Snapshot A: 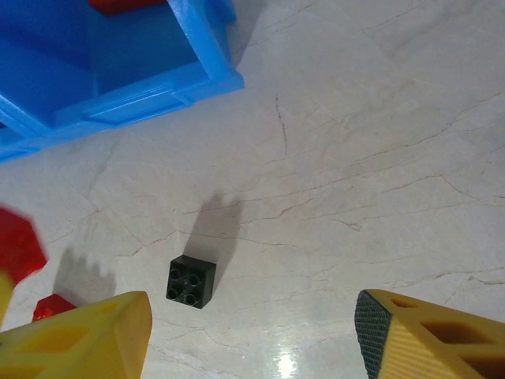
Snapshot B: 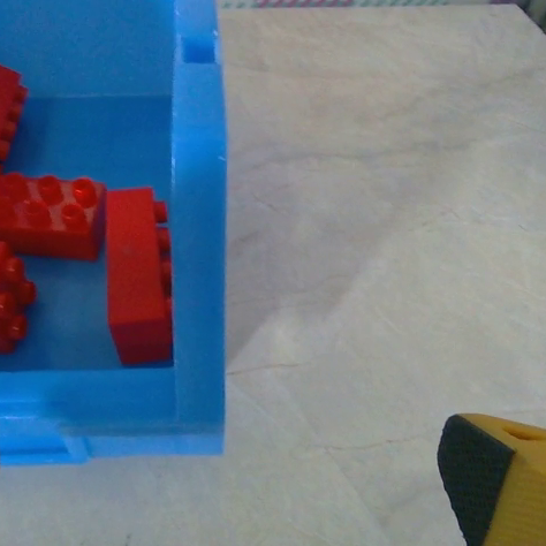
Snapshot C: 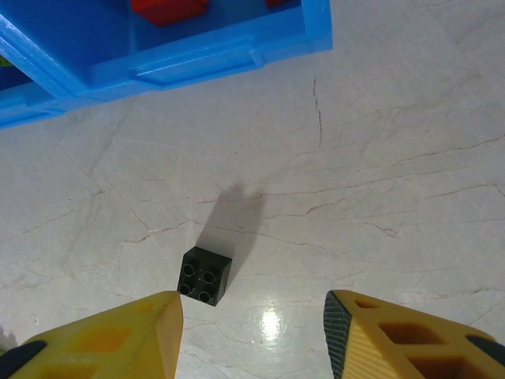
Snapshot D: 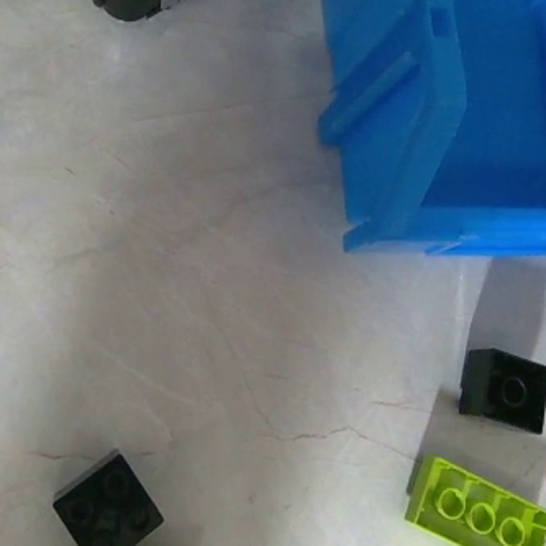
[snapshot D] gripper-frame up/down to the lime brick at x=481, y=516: 17.8 cm down
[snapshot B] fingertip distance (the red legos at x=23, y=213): 14.3 cm
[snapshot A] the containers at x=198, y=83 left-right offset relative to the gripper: 3.3 cm left
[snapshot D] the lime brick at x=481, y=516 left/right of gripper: Right
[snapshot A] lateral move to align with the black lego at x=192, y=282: 4.6 cm left
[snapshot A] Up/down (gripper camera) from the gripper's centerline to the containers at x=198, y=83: Up
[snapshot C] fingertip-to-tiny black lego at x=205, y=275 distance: 13.5 cm
